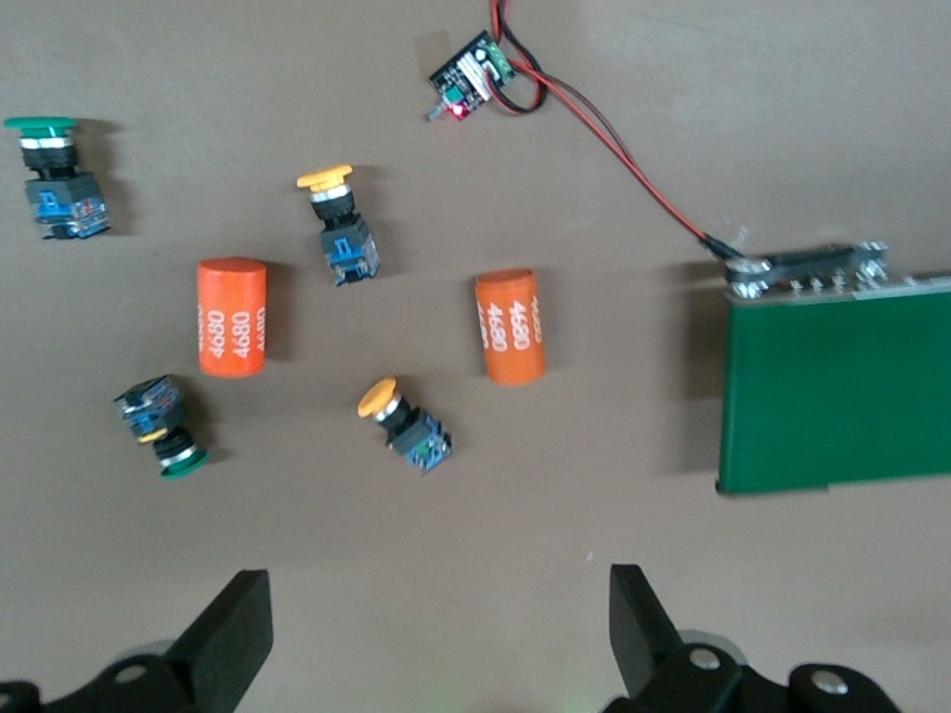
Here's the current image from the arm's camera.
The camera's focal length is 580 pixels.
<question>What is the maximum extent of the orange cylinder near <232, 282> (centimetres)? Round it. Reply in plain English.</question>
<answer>The physical length of the orange cylinder near <232, 282> comes to roughly 9 centimetres.</answer>
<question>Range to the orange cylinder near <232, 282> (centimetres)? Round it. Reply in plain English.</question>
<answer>The camera's distance to the orange cylinder near <232, 282> comes out to 40 centimetres.</answer>
